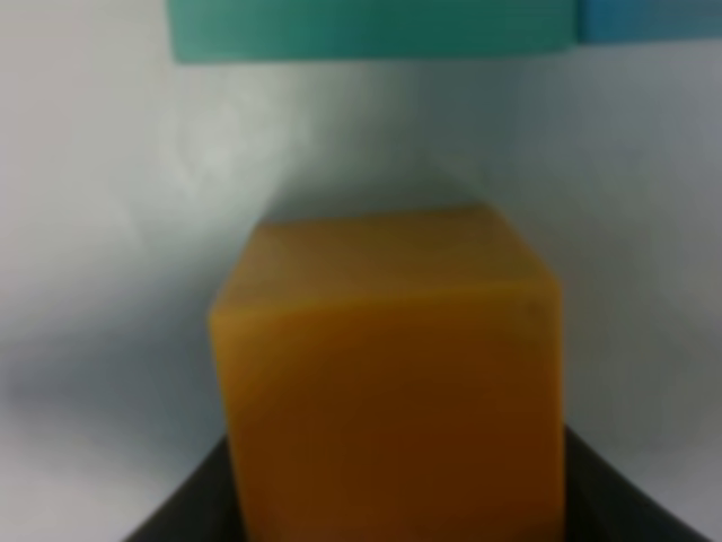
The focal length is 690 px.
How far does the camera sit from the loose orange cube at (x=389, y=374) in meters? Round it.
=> It's about 0.09 meters away.
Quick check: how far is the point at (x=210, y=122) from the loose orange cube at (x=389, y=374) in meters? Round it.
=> I get 0.05 meters.
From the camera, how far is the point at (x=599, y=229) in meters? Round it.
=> It's roughly 0.11 meters from the lens.
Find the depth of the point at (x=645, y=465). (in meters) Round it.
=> It's 0.10 meters away.
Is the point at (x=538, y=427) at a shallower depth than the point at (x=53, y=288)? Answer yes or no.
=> Yes
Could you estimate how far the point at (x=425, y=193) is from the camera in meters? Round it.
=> 0.11 meters.
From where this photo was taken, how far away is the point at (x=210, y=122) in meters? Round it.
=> I'd say 0.10 meters.
